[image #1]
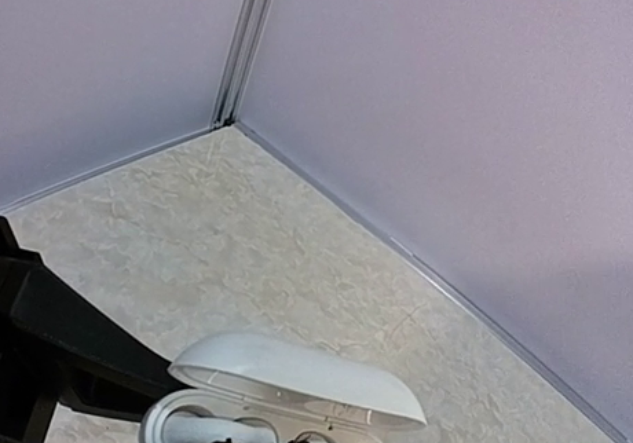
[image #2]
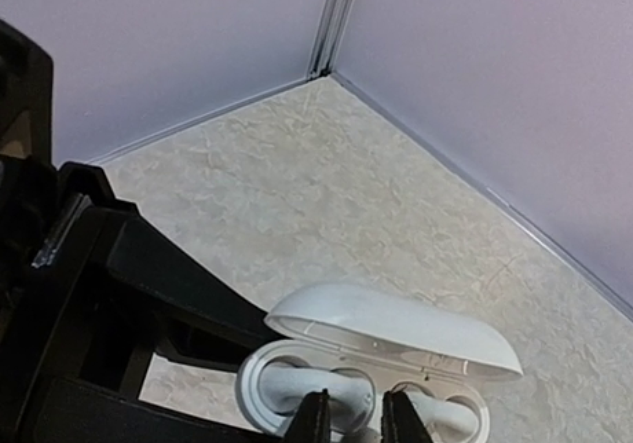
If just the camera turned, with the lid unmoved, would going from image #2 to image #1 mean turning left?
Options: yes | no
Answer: no
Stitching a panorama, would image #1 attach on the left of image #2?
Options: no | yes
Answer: no
